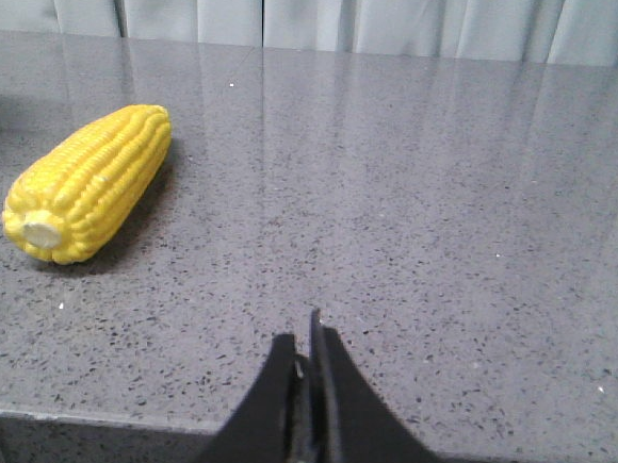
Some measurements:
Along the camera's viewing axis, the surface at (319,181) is 0.360 metres out.
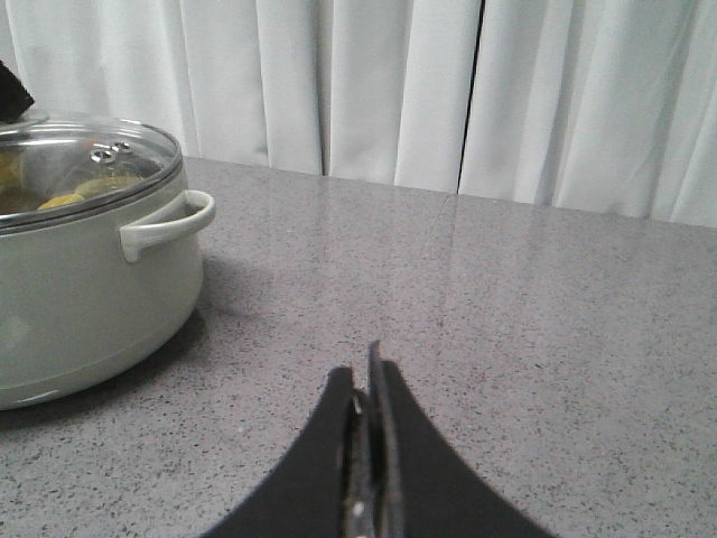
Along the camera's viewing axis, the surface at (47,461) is 0.332 metres out.
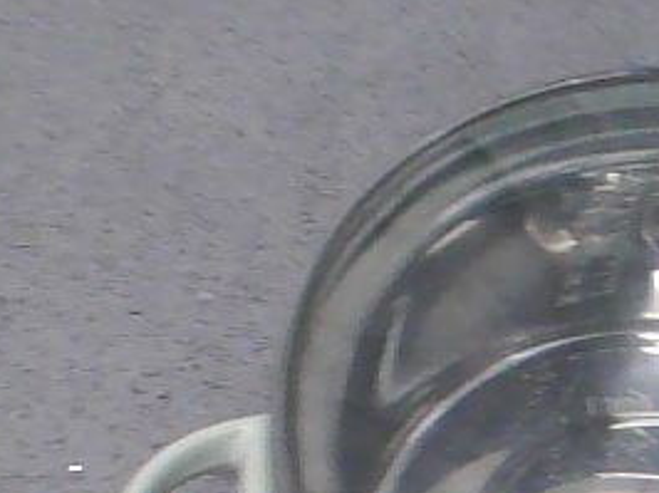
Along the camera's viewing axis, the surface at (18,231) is 0.505 metres out.
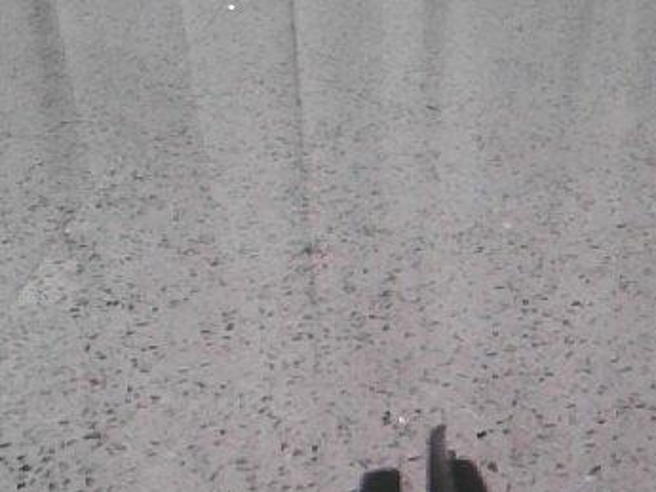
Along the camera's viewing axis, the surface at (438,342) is 0.257 metres out.
